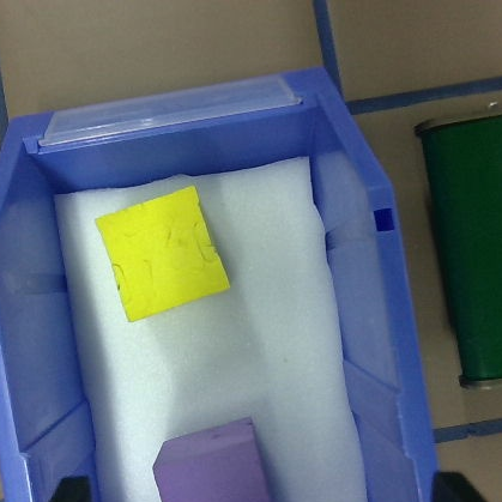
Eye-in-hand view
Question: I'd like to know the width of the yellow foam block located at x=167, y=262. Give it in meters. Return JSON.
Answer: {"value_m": 0.055}

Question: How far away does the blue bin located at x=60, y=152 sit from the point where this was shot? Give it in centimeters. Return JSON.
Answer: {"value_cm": 32.8}

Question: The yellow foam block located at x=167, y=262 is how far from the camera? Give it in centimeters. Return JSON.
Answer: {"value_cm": 29.8}

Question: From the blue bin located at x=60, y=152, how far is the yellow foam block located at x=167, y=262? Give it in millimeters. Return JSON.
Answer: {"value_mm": 98}

